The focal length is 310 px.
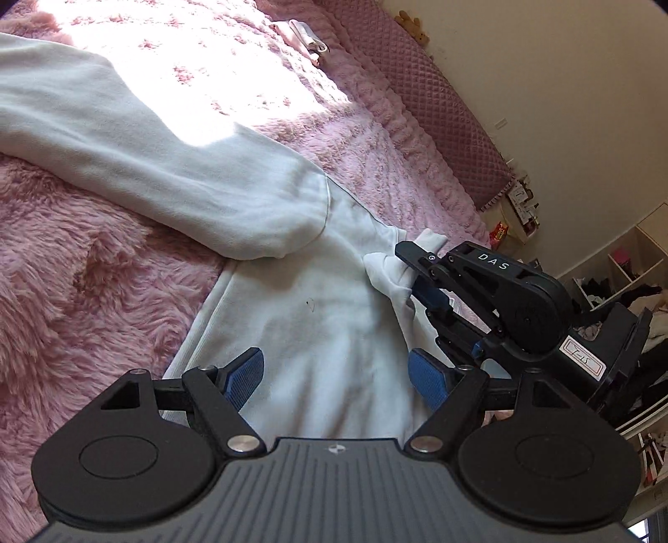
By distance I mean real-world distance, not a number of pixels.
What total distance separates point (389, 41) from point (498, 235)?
4.747 feet

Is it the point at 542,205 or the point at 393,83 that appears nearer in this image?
the point at 393,83

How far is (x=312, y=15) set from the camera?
1210mm

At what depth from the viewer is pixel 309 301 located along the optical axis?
23.5 cm

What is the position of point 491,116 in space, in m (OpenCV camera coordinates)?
(1.130, -1.165, 1.857)

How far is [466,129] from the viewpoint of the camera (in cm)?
173.2

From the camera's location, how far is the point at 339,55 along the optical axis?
1311mm

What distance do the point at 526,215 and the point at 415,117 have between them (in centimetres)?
110.3

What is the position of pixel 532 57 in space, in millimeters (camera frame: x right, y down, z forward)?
(1436, -1602, 1506)

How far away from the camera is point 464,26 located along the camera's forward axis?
153.2cm

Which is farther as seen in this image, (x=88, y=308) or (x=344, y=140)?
(x=344, y=140)

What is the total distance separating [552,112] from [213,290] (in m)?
2.597

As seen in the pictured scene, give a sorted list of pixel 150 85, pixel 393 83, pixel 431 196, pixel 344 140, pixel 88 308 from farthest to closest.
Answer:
pixel 393 83 → pixel 431 196 → pixel 344 140 → pixel 150 85 → pixel 88 308

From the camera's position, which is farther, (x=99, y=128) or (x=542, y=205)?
(x=542, y=205)

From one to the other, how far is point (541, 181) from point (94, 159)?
265.4cm

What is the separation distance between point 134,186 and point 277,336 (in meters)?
0.135

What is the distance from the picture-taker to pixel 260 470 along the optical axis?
0.053m

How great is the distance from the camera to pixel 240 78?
0.373 meters

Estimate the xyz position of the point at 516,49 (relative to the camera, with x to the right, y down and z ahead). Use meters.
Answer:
(1.303, -1.640, 1.518)

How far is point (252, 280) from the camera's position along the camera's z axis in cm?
20.8

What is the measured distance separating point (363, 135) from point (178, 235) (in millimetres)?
812

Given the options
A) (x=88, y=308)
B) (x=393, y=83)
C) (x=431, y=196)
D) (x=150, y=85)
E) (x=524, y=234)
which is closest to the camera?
(x=88, y=308)

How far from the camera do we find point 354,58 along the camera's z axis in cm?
149.2
